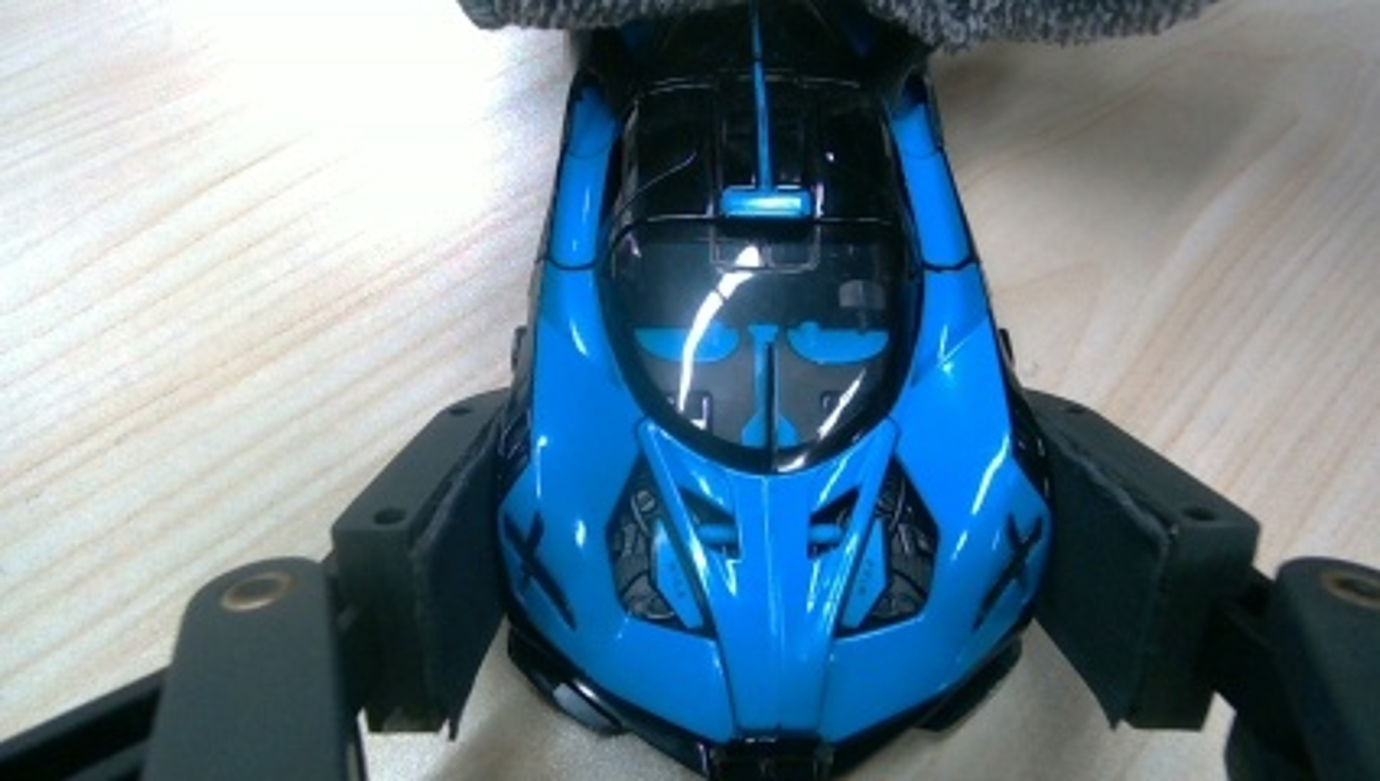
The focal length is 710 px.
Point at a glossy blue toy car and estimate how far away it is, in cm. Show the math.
Pixel: (772, 509)
Endpoints: (501, 425), (1008, 363)
Apparent size = √((1008 - 501)² + (425 - 363)²) = 511 px
Actual size ≈ 5.8 cm
Depth = focal length · actual size / apparent size = 710 · 5.8 / 511 = 8.1 cm
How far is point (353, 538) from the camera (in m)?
0.062
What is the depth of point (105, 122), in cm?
15.1
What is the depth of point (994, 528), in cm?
7.3
